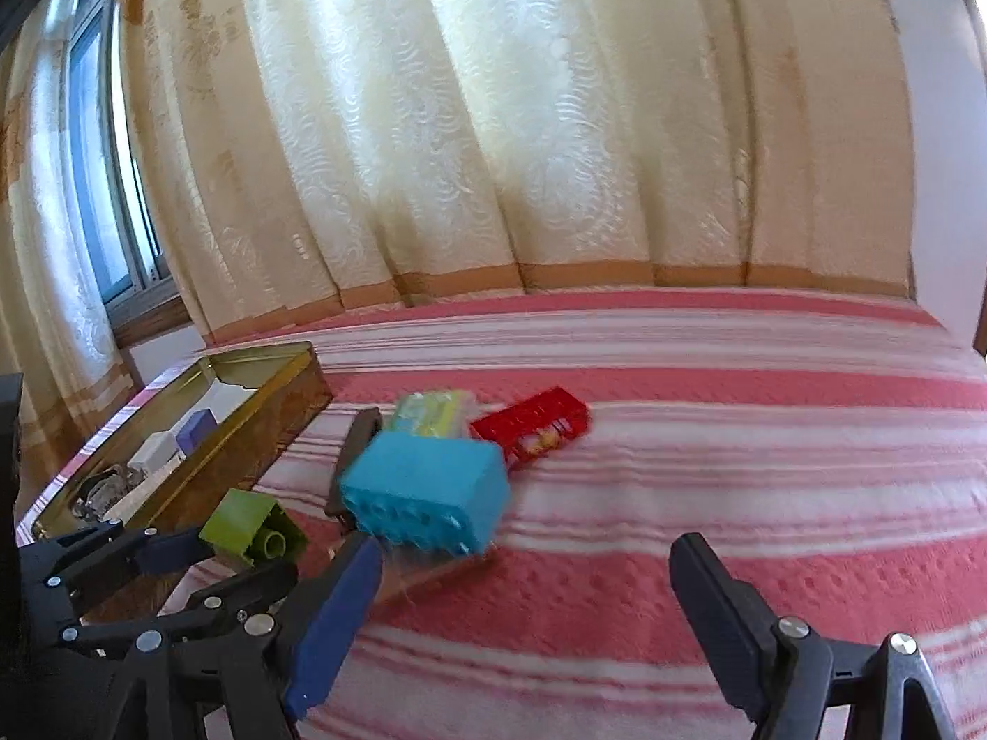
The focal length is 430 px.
Q: Is the blue block @ x=427, y=493 too wide for gripper fingers that max out at 6.5 cm? Answer yes or no.
A: no
Q: Relative to the blue block @ x=427, y=493, where is the red block @ x=540, y=423 along the camera's left/right, up/down and forward/back axes? In cm, please. Positive means right and up and forward.
A: (+4.6, +2.7, +7.7)
